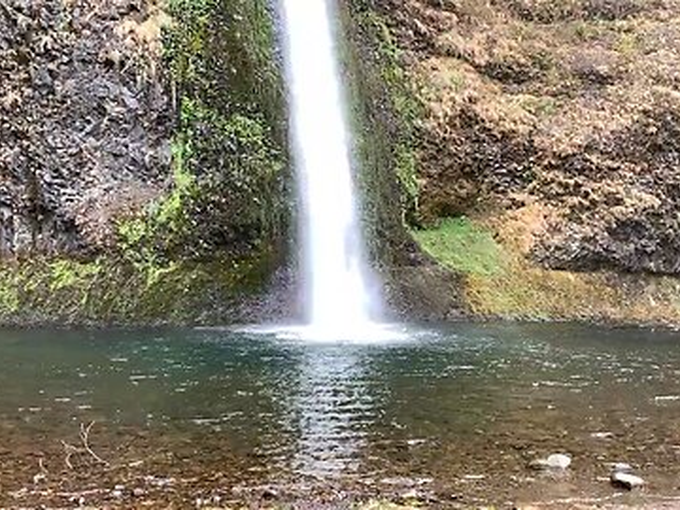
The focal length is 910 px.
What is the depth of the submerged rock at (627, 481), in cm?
651.0
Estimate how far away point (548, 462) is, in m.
7.086
